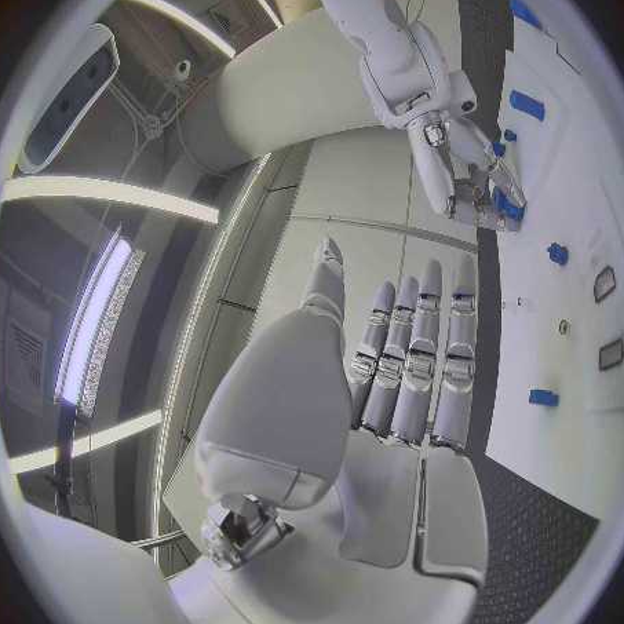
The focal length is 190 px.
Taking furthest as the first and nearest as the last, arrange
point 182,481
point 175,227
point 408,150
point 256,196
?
point 256,196 > point 175,227 > point 408,150 > point 182,481

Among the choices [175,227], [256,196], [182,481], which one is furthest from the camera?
[256,196]

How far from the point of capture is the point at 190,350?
5.542 ft

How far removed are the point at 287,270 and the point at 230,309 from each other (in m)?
0.963

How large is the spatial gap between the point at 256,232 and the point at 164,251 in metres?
0.985

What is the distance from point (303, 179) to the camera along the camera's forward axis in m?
1.358

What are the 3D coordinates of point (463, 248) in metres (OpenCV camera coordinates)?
(0.841, -0.296, 0.817)

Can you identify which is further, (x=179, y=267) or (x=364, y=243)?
(x=179, y=267)

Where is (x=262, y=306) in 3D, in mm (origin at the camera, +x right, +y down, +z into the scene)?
(-336, -30, 1246)

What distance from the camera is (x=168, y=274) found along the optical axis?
157.1 centimetres

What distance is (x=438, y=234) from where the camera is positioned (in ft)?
2.917

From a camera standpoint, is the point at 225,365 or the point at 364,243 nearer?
the point at 364,243

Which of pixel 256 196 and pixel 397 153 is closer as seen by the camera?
pixel 397 153

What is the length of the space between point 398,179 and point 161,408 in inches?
96.87

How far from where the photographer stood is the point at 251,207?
1987mm

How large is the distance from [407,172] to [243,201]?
5.368 ft

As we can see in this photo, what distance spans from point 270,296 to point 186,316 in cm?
90.5

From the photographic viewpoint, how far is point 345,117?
112.8 centimetres

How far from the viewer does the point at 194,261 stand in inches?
64.30

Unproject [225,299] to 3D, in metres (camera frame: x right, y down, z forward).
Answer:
(-0.948, -0.113, 1.928)

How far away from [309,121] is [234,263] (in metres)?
1.355

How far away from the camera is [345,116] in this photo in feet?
3.666

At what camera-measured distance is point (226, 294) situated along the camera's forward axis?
194.1 centimetres
